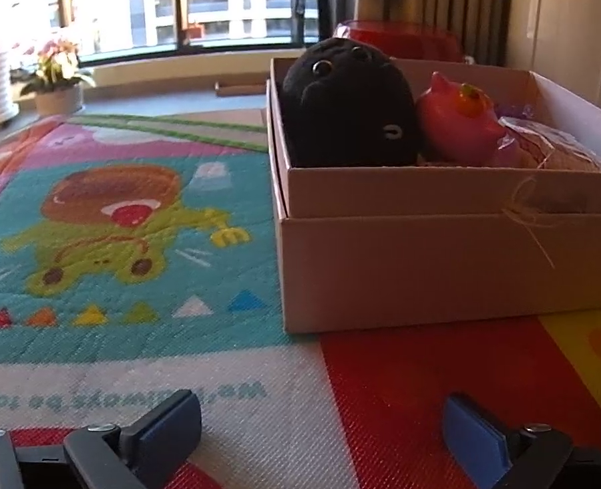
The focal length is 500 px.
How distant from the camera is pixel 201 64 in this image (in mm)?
2522

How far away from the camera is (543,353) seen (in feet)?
0.579

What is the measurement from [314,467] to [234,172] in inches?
8.55

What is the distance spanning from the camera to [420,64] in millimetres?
323

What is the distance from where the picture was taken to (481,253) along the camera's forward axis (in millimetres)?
174

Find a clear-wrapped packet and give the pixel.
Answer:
(558, 147)

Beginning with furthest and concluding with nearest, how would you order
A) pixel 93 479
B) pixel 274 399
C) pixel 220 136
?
pixel 220 136 → pixel 274 399 → pixel 93 479

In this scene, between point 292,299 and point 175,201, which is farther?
point 175,201

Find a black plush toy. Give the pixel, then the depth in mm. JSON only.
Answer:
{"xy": [351, 110], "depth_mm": 230}

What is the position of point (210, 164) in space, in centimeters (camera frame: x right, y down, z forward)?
(-6.0, -5.4, 32.9)

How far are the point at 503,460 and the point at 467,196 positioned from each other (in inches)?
3.65

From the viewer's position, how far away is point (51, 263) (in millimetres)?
230

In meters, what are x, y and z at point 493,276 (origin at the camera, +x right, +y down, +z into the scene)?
(0.073, 0.012, 0.180)

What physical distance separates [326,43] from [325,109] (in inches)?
1.62

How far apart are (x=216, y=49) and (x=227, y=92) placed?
0.331m

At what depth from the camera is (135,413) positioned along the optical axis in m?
0.155

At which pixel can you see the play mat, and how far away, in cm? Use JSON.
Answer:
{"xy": [104, 244], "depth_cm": 24.6}

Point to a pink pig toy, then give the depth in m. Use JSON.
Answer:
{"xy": [458, 123], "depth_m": 0.228}

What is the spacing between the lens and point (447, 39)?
33.15 inches

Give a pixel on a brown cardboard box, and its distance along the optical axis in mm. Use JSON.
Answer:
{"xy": [485, 264], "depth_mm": 176}

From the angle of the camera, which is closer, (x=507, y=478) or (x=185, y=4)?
(x=507, y=478)

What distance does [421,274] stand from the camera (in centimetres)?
17.7
